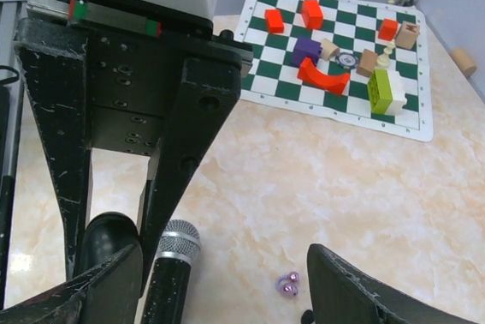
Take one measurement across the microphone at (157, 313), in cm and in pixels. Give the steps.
Physical size ≈ 3.6 cm
Endpoints: (144, 310), (180, 319)
Size in the image = √((180 - 144)² + (319 - 310)²) = 37 px
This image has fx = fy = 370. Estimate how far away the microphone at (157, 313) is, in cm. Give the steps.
Depth = focal length × physical size / size in the image = 370 × 3.6 / 37 = 36.0 cm
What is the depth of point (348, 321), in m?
0.10
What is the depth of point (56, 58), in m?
0.12
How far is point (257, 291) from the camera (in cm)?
41.0
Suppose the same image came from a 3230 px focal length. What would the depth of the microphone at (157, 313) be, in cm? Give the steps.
Depth = focal length × physical size / size in the image = 3230 × 3.6 / 37 = 314.3 cm
